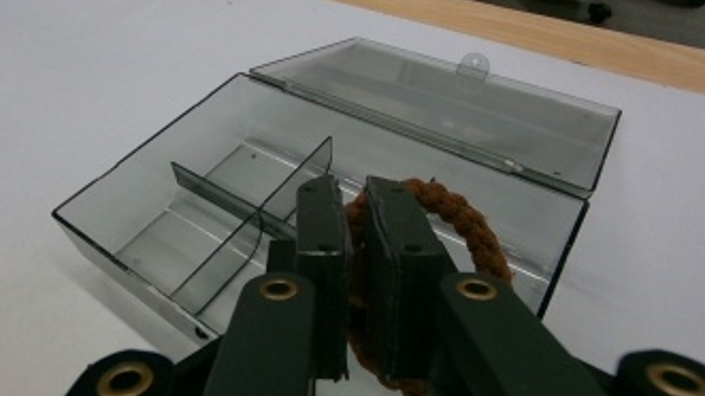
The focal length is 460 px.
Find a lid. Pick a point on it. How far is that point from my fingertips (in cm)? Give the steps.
Where the fingertips would meet: at (346, 220), depth ≈ 11.2 cm
Lid: at (531, 130), depth ≈ 26.6 cm
Ahead = object depth − fingertip depth = 26.6 − 11.2 = 15.4 cm
Right of the fingertips ≈ 11.9 cm
Down from the fingertips ≈ -4.0 cm
Straight-line distance = √(ahead² + right² + down²) = √(15.4² + 11.9² + (-4.0)²) = 19.9 cm
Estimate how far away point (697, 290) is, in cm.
19.4
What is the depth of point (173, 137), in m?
0.23
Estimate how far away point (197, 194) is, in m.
0.25
